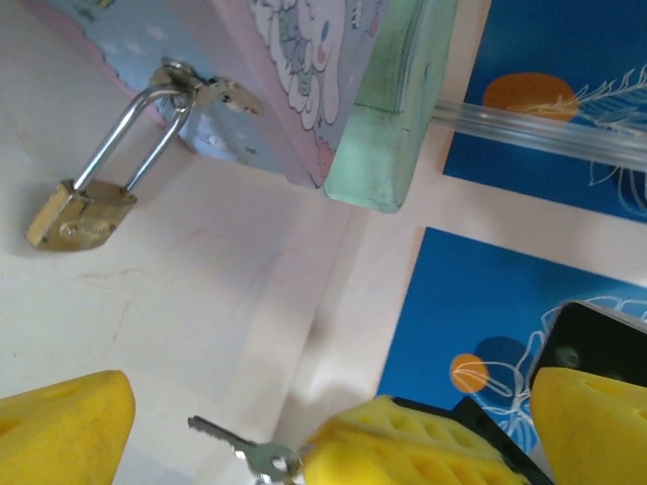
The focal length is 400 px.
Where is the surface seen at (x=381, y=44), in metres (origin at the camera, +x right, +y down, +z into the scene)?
(0.041, -0.141, 0.285)

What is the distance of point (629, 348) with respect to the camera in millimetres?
128

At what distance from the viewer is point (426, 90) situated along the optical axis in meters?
0.448

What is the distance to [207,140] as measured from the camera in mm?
184

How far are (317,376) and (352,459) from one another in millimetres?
607

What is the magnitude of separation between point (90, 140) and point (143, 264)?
0.071 meters

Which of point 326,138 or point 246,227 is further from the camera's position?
point 246,227

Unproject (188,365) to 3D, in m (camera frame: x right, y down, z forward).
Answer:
(-0.096, 0.088, 0.279)

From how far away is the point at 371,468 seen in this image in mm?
97

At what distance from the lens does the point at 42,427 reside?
6.7 centimetres

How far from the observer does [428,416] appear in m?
0.136

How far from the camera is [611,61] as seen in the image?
0.578 meters

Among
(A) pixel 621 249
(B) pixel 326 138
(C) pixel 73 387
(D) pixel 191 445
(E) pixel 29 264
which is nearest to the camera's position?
(C) pixel 73 387

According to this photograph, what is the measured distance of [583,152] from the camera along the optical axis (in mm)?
722

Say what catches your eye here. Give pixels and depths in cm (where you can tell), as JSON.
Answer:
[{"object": "blue cartoon tin", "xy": [303, 61], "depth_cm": 14.1}, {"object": "brass padlock", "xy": [82, 214], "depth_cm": 13.6}, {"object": "small silver key", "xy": [235, 446]}]

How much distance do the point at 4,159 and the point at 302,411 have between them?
628 millimetres

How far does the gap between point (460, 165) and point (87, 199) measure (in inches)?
28.74

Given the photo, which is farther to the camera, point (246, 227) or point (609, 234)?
point (609, 234)
